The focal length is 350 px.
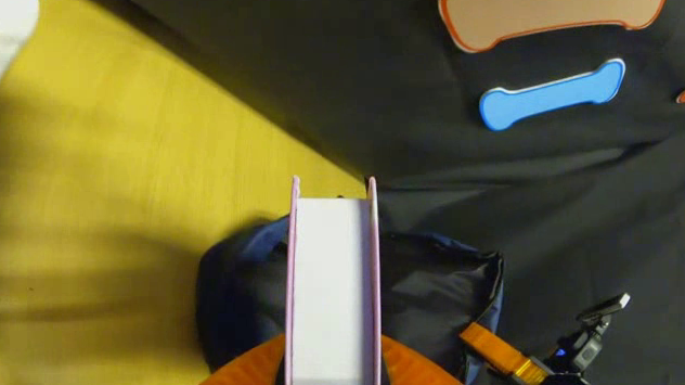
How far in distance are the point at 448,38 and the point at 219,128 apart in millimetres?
327

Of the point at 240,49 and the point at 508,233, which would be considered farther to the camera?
the point at 508,233

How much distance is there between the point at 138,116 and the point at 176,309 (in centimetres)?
24.7

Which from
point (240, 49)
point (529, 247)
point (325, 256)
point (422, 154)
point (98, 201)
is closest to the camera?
point (325, 256)

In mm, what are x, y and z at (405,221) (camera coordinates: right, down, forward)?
(174, 91, 936)

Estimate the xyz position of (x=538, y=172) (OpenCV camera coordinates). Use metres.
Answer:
(0.503, -0.056, 0.791)

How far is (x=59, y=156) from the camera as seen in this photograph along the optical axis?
233mm

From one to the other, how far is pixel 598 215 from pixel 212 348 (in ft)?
3.386

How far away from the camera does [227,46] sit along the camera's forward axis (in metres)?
0.355

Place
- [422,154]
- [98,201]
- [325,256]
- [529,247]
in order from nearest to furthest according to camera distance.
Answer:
[325,256] < [98,201] < [422,154] < [529,247]

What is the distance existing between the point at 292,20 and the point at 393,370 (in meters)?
0.354

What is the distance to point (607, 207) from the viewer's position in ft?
2.659

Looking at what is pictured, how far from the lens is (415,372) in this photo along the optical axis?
10.1 cm

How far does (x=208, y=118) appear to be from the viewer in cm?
43.9

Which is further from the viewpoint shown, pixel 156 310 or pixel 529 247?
pixel 529 247

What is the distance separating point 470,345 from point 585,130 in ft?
1.883

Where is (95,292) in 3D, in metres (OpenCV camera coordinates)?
(-0.222, 0.103, 0.244)

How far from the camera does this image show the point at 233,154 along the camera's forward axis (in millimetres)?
474

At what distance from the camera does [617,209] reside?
0.805 metres

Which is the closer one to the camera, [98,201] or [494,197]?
[98,201]

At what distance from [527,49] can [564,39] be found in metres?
0.055

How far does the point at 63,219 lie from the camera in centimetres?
23.0

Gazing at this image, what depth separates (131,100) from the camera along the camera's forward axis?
32.9 centimetres
